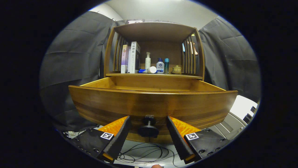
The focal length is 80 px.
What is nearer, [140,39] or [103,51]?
[140,39]

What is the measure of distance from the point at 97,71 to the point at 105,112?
2.995 ft

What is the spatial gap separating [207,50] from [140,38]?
1.104 metres

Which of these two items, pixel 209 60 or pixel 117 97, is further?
pixel 209 60

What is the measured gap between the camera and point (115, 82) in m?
0.460

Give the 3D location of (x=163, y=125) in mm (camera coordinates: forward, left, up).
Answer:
(144, -28, -94)

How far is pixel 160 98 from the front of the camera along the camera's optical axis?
5.08 inches

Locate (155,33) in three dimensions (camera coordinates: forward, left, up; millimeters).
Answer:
(470, -38, 486)

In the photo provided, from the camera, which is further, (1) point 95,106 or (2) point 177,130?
(1) point 95,106

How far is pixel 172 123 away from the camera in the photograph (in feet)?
0.355

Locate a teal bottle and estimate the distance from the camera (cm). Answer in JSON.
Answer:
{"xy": [166, 65], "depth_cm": 57.4}

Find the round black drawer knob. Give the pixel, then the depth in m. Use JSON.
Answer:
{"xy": [148, 128], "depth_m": 0.110}

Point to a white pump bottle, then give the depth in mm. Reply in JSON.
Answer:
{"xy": [148, 60], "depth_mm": 564}

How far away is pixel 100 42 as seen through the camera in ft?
2.394

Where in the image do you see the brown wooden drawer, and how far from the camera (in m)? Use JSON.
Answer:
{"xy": [152, 104], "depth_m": 0.132}

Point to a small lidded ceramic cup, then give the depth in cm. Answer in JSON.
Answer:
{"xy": [177, 69], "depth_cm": 56.8}

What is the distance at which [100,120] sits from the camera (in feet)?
0.507

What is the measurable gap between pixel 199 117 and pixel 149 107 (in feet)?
0.410

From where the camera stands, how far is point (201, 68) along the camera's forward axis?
34.1cm

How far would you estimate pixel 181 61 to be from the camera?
25.07 inches

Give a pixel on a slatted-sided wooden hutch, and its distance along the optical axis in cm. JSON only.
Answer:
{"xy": [154, 31], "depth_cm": 42.6}

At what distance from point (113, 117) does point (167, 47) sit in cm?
74.0

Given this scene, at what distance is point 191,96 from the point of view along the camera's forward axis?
0.414 ft
